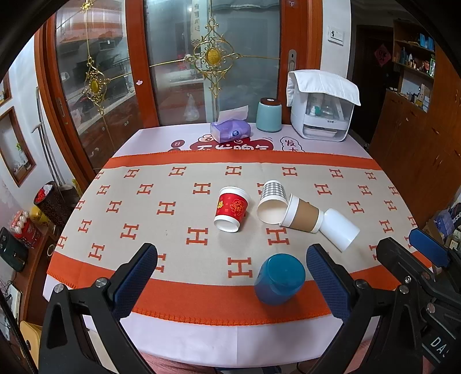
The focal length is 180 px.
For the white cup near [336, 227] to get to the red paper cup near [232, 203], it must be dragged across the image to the left.
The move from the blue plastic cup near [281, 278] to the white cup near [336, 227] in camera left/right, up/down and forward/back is 6.0 inches right, 1.6 inches up and 4.1 inches forward.
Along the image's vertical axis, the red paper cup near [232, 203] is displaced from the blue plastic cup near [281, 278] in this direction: up.
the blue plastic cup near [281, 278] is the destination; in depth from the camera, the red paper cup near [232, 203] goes closer
